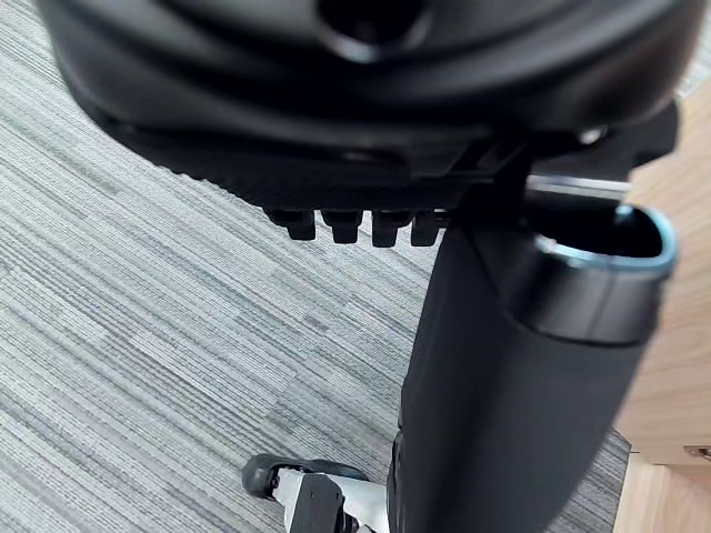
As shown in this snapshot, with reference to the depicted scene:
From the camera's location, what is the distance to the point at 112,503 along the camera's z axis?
0.447 m

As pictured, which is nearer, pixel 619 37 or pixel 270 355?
pixel 619 37

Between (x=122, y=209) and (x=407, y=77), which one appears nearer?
(x=407, y=77)

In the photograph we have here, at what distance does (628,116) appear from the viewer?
0.139 feet

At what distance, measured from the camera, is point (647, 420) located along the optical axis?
511 mm

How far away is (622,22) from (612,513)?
793mm

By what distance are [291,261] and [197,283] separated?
0.164 m

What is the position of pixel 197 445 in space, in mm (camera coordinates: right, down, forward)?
(-256, 240, 492)

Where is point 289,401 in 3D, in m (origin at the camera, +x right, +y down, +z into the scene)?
(-0.131, 0.191, 0.539)

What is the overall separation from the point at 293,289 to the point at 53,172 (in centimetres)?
47.5

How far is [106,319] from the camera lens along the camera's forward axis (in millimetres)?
525

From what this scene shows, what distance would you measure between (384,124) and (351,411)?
55.9 cm

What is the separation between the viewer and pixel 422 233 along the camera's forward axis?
0.117 meters

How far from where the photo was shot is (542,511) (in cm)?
5.8

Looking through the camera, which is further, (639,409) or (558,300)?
(639,409)

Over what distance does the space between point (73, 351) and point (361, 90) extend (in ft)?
2.138

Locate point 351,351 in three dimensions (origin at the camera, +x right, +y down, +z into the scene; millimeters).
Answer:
(-33, 120, 587)

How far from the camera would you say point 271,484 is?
465 millimetres

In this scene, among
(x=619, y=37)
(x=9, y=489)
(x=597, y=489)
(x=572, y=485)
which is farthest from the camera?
(x=597, y=489)

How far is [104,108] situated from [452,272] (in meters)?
0.058

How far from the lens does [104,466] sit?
46.0cm

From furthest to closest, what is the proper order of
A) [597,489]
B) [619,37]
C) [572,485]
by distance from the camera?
[597,489] > [572,485] > [619,37]

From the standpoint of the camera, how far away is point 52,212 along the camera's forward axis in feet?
1.851
